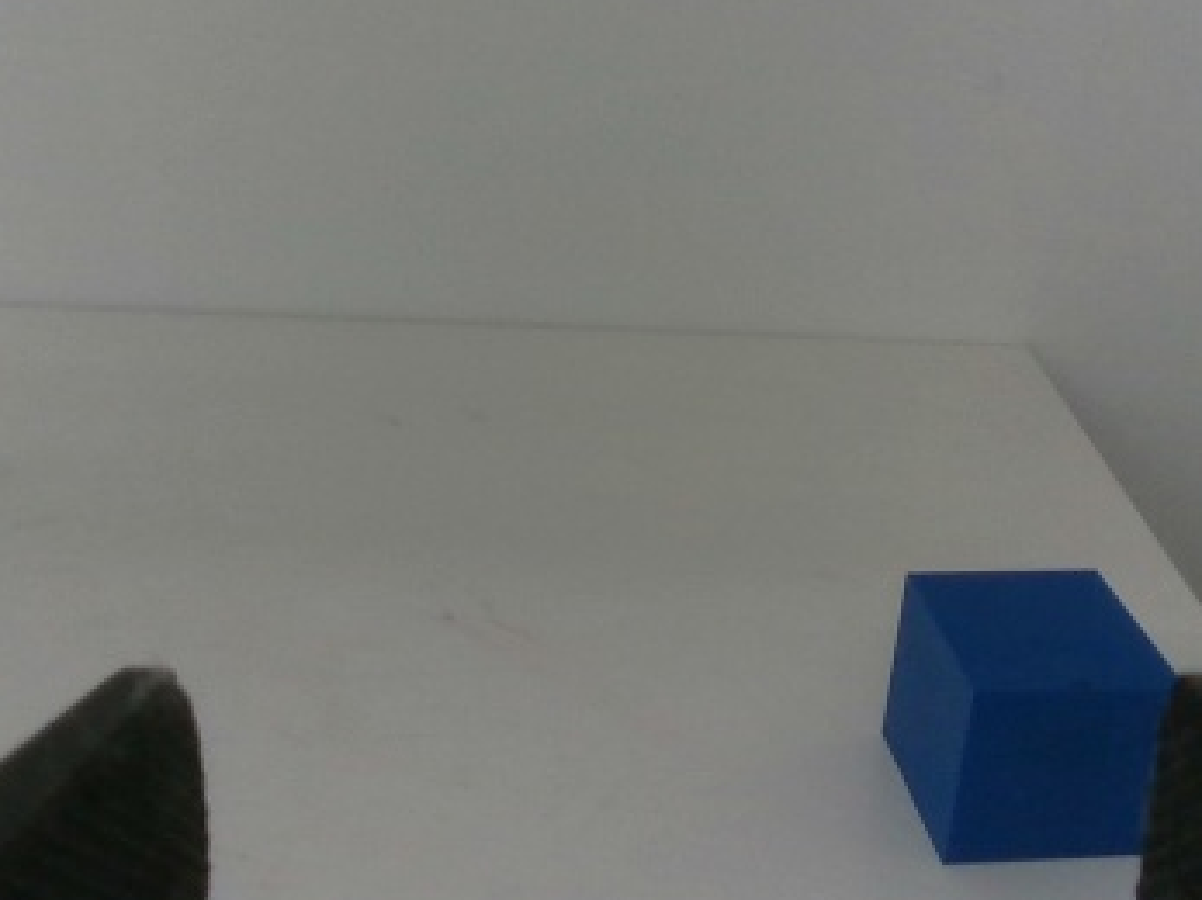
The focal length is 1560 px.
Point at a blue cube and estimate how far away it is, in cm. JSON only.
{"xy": [1016, 714], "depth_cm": 35.6}
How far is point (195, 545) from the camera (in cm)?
49.4
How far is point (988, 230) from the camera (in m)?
0.657
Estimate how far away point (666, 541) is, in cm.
51.2
